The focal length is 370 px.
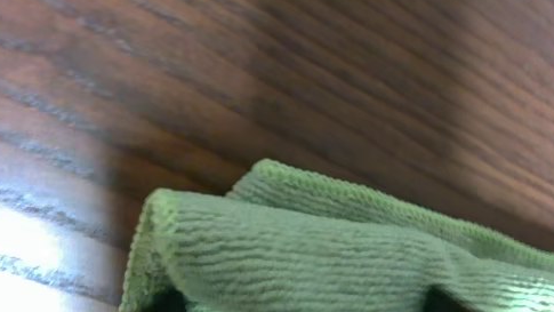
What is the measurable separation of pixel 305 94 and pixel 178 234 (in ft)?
0.177

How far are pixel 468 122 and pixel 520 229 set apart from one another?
5.3 centimetres

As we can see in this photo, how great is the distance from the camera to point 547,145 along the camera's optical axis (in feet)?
0.455

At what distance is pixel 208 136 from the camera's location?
0.331 feet

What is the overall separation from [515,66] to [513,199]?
0.163 feet

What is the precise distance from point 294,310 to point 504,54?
11.3cm

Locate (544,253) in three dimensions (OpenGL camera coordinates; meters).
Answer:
(0.109, -0.040, -0.143)

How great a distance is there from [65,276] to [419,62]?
0.118 m

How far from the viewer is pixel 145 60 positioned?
9.4 cm

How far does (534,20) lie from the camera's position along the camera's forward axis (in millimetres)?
128

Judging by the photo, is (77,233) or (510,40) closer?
(77,233)

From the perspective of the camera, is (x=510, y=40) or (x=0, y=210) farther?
(x=510, y=40)

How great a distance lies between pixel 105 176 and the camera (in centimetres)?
9.5

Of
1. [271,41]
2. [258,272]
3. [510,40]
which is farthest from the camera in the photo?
[510,40]

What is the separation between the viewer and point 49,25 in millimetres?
88

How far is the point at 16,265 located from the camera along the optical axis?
92 millimetres

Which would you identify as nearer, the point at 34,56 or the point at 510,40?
the point at 34,56

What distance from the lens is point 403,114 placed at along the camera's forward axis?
11.8cm

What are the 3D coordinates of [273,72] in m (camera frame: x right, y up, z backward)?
(-0.001, 0.023, -0.104)

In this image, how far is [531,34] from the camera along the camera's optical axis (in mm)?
129

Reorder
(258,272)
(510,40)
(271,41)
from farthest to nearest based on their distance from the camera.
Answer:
(510,40)
(271,41)
(258,272)

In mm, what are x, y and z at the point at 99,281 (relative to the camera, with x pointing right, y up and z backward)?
(-46, -33, -98)
